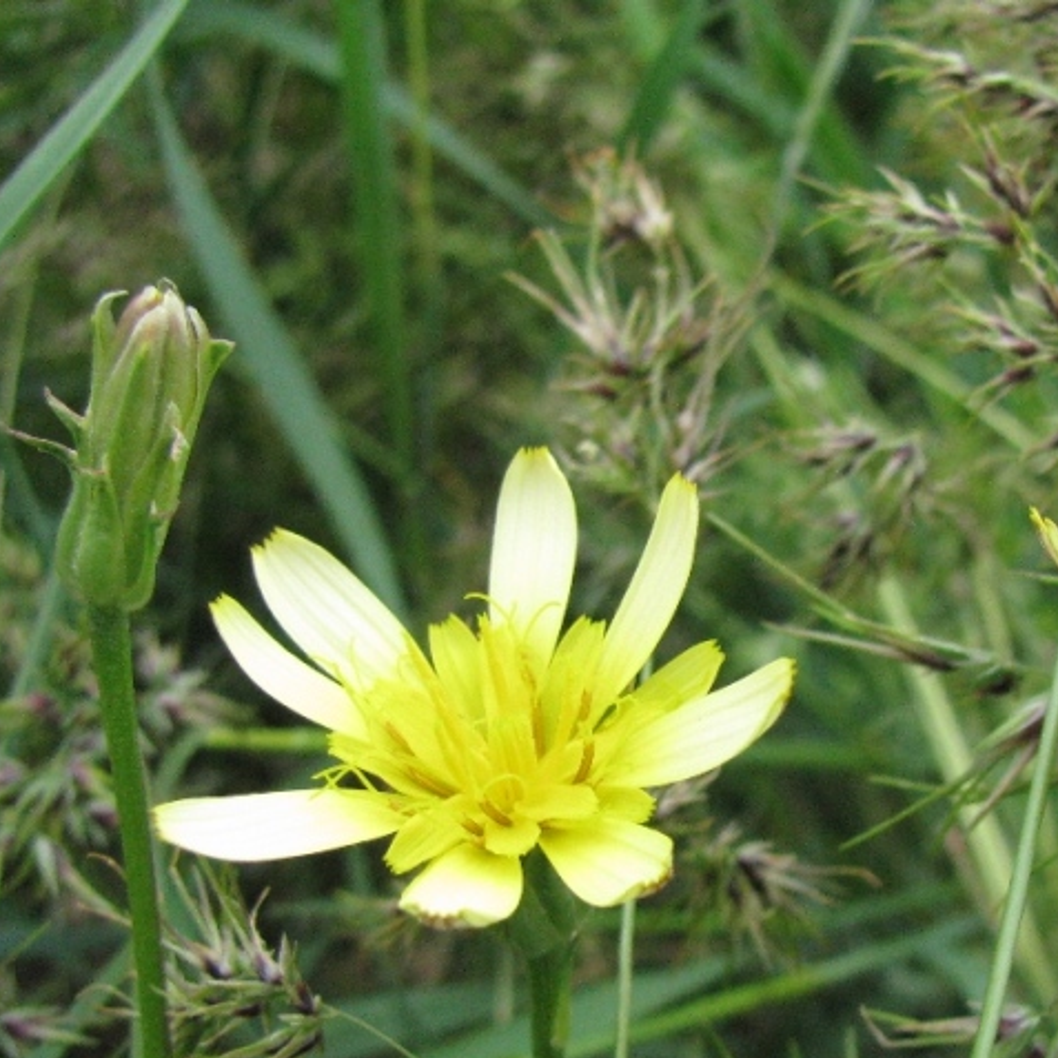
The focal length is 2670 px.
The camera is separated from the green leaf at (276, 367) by 22.9 centimetres.
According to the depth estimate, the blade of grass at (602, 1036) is 20.5 centimetres from the camera.
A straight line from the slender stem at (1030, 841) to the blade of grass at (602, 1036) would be 5.4 centimetres long.
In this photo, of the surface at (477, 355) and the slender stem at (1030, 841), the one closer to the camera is the slender stem at (1030, 841).
